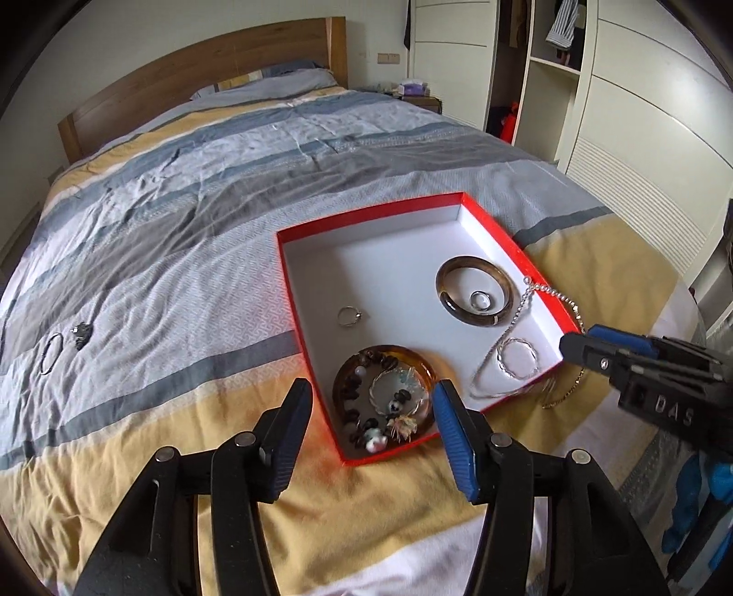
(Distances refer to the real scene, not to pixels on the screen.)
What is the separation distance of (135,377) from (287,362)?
15.8 cm

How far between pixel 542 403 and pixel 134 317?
0.405 meters

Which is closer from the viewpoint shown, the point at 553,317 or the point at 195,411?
the point at 195,411

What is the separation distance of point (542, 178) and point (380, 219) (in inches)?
14.56

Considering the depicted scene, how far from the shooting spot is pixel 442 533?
0.406 feet

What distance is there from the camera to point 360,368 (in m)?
0.193

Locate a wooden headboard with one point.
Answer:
(183,78)

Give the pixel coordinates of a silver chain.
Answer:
(522,302)

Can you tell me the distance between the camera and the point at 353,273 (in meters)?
0.263

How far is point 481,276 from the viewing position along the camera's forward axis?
10.33 inches

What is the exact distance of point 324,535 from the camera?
0.129m

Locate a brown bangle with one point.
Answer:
(474,294)

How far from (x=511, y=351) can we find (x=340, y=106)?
967 mm

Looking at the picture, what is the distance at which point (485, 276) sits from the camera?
0.263 meters

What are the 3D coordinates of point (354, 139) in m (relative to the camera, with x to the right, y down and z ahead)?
(-0.038, -0.369, 0.520)

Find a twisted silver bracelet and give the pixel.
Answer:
(518,358)

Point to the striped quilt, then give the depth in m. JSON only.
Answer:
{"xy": [206, 193], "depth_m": 0.398}

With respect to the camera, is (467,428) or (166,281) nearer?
(467,428)

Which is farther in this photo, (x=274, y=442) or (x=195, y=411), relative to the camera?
(x=195, y=411)

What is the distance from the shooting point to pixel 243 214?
33.8 cm

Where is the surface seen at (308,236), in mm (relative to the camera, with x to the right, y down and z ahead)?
(-61, -72, 258)

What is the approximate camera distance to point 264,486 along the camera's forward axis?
61 millimetres

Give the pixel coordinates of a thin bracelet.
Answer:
(51, 353)
